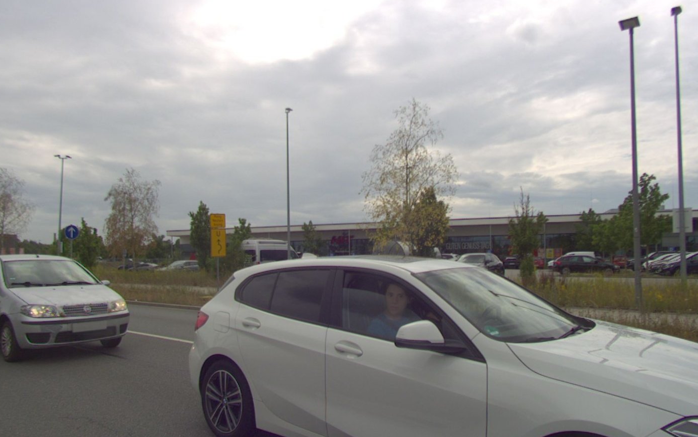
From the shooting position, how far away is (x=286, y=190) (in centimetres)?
3065

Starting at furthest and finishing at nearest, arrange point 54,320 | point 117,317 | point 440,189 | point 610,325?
1. point 440,189
2. point 117,317
3. point 54,320
4. point 610,325

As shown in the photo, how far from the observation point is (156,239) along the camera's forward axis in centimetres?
2915

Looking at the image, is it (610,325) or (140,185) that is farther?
(140,185)

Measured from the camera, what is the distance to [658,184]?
32.9m

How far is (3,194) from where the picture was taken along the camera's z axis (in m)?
36.7

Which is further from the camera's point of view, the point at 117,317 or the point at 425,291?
the point at 117,317

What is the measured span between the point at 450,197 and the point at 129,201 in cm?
1833

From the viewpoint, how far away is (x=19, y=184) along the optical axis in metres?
37.9

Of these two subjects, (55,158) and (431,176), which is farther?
(55,158)

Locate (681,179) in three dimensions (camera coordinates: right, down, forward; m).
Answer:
(12.35, -1.36, 19.31)

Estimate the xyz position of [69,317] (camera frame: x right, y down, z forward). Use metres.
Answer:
(-3.81, 1.31, 6.58)

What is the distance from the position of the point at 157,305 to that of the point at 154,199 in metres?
16.3

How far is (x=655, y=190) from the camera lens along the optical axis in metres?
33.0

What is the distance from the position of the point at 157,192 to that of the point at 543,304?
97.4 ft

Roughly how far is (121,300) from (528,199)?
60.6 feet

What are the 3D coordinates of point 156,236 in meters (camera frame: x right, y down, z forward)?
(-11.43, 1.01, 29.20)

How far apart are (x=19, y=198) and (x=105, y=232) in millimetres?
14426

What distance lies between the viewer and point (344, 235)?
75675mm

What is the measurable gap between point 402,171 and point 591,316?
15.1 metres

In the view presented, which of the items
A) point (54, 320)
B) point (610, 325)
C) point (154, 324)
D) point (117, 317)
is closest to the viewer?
point (610, 325)

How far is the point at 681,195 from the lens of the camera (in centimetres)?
1929

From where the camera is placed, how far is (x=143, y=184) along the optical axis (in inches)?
1174
